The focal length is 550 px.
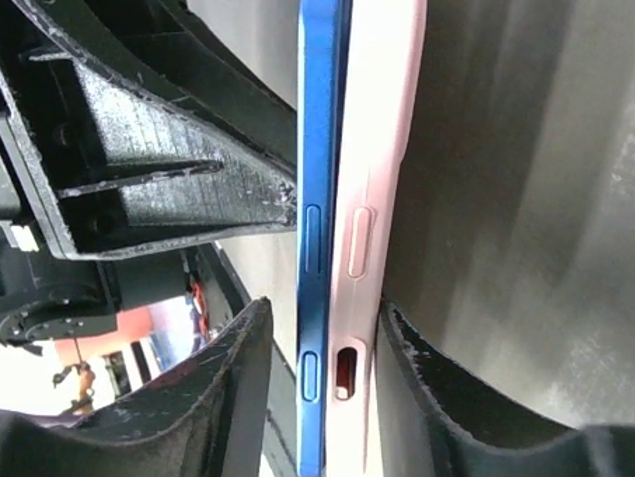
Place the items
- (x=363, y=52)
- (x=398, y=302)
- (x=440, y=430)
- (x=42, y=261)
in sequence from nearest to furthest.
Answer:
(x=440, y=430)
(x=363, y=52)
(x=398, y=302)
(x=42, y=261)

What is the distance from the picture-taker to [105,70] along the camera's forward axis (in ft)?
0.478

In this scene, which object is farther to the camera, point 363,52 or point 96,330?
point 96,330

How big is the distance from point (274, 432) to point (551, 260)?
27.8cm

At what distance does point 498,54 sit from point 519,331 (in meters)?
0.069

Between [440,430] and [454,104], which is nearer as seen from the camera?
[440,430]

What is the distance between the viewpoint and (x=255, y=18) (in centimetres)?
24.0

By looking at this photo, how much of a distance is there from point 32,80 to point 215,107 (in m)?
0.054

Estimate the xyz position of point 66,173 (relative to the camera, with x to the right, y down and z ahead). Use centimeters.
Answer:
(-7.4, -1.9, 16.4)

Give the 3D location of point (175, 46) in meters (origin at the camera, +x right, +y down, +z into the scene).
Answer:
(-0.047, -0.064, 0.183)

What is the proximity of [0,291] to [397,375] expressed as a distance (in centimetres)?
33.8

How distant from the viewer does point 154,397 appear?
0.084 meters

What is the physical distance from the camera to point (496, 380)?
15.2 cm

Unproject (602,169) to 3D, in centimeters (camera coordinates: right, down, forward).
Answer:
(5.7, -1.4, 10.7)

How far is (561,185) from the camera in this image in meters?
0.117

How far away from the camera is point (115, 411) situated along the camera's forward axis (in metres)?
0.078

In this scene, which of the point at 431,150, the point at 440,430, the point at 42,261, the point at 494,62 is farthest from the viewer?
the point at 42,261

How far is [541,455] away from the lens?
39mm

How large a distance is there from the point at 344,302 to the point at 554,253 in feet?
0.162

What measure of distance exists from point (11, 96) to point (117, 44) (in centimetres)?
3.1

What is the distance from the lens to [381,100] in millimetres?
104

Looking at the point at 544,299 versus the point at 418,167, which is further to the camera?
the point at 418,167

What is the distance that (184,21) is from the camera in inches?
7.35
